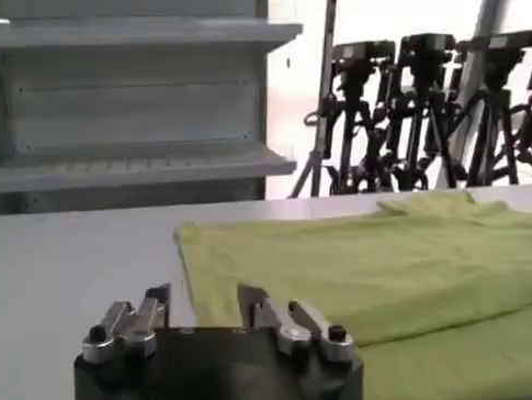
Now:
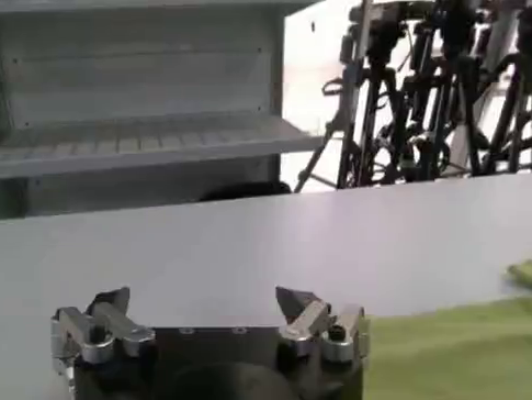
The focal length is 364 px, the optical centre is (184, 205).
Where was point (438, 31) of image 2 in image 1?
[407, 68]
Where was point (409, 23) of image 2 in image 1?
[377, 61]
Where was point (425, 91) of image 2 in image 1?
[397, 123]
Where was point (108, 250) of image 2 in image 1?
[72, 243]
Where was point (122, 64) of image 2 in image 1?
[118, 95]
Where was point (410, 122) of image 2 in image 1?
[385, 151]
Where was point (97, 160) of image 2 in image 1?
[87, 180]
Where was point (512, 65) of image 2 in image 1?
[482, 100]
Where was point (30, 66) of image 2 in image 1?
[34, 95]
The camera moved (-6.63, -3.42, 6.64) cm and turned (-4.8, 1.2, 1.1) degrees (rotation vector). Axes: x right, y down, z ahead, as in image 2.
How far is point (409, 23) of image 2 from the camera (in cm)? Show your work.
Match in image 1: (377, 61)
Lens distortion: small
With the camera's turn undone = (377, 61) rotated by (4.8, -1.2, -1.1) degrees = (371, 22)
Disparity in x = 371 − 409 = -38 px
Pixels from centre = 371 − 184 = 187 px
Depth = (focal length × move right − pixels from centre × move ahead) / disparity = (364 × (-6.63) − 187 × 6.64) / (-38) = (-2413.32 − 1241.68) / (-38) = -3655 / (-38) = 96.2 cm
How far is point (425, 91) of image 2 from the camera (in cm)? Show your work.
Match in image 1: (397, 123)
Lens distortion: small
With the camera's turn undone = (397, 123) rotated by (4.8, -1.2, -1.1) degrees = (390, 87)
Disparity in x = 390 − 425 = -35 px
Pixels from centre = 390 − 184 = 206 px
Depth = (focal length × move right − pixels from centre × move ahead) / disparity = (364 × (-6.63) − 206 × 6.64) / (-35) = (-2413.32 − 1367.84) / (-35) = -3781.16 / (-35) = 108.0 cm
